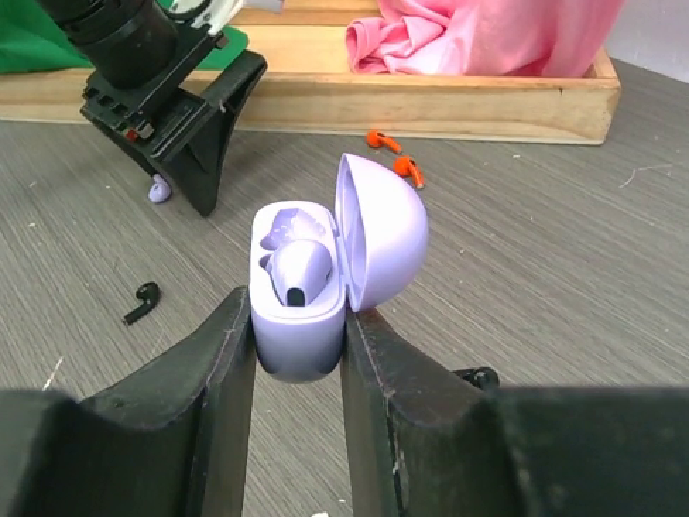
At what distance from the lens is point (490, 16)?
41.9cm

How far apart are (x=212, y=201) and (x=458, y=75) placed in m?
0.22

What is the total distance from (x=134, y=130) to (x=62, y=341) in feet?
0.45

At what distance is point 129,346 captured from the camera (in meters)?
0.33

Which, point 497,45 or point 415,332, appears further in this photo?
point 497,45

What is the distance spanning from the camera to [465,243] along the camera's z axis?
1.267 ft

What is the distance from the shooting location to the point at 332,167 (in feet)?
1.48

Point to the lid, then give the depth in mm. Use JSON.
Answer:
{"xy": [387, 229], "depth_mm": 110}

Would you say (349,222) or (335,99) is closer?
(349,222)

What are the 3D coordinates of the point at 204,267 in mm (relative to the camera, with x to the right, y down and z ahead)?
(-96, 6, 375)

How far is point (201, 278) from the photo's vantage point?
14.48 inches

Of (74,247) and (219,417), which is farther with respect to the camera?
(74,247)

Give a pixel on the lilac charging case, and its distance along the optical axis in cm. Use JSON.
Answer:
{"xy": [300, 345], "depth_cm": 11.3}

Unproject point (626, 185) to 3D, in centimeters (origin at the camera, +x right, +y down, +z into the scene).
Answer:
(21.1, -5.5, 42.7)

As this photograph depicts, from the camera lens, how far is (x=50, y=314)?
0.35 m

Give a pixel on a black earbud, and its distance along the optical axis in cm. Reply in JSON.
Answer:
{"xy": [141, 302], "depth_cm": 35.4}

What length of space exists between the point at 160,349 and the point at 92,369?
0.132 feet

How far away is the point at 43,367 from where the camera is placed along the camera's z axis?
0.32m

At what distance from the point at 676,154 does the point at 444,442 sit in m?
0.49

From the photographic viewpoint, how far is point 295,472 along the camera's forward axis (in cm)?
27.6
